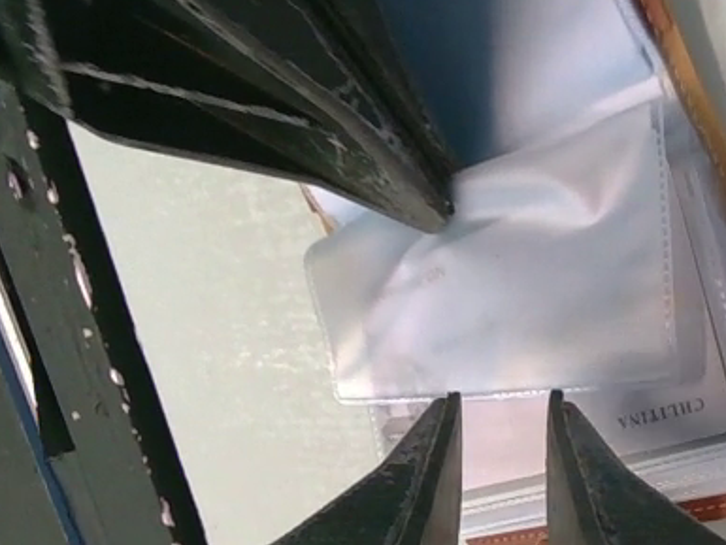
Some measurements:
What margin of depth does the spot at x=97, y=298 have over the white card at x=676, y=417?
139mm.

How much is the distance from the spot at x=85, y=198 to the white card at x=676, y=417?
203mm.

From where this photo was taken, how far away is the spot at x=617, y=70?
161mm.

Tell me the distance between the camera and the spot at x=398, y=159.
166mm.

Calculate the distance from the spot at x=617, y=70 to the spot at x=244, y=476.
177mm.

